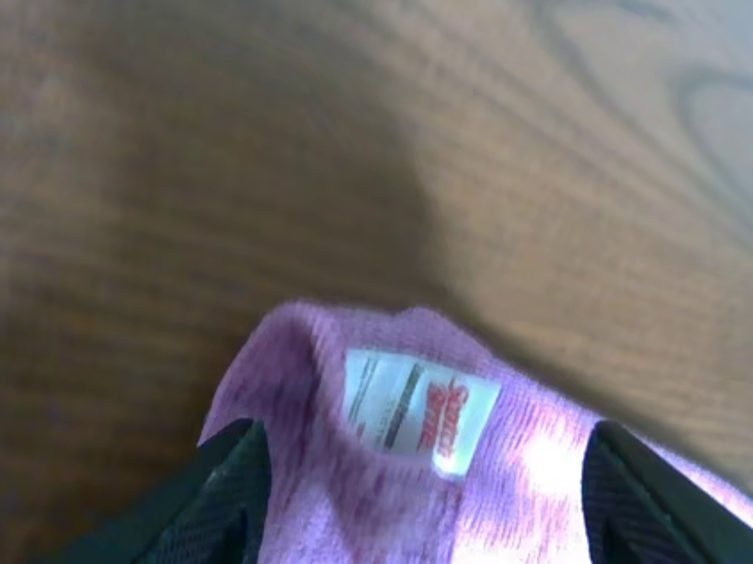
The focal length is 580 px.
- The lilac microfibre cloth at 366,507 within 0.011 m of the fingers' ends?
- No
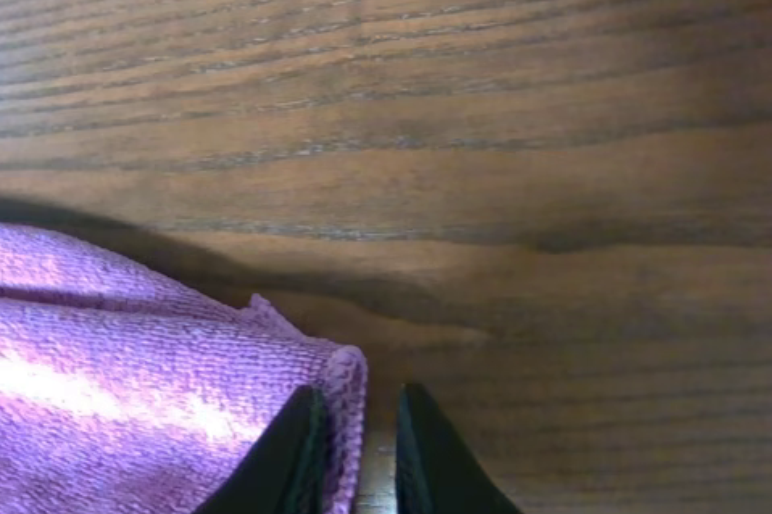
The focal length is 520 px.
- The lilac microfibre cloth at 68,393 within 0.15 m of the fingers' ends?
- Yes
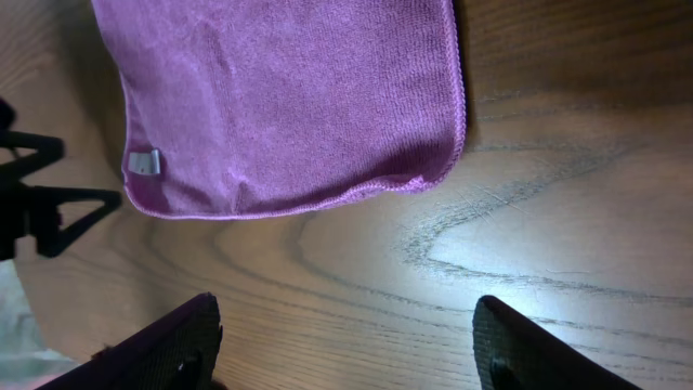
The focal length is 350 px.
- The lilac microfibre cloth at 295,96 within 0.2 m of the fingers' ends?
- Yes
